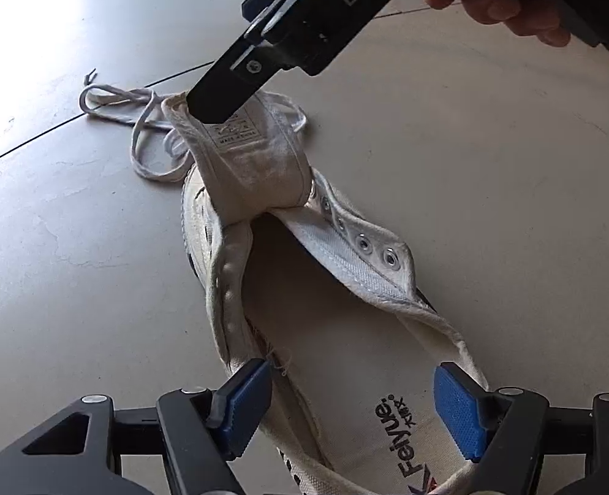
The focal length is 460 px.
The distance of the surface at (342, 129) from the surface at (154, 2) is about 41.3 cm.
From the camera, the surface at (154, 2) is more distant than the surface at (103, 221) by 26.9 cm.
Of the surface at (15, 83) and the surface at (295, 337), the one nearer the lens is the surface at (295, 337).
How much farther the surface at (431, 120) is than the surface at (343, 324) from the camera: 10.6 cm.
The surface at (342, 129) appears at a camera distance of 29.9 cm.
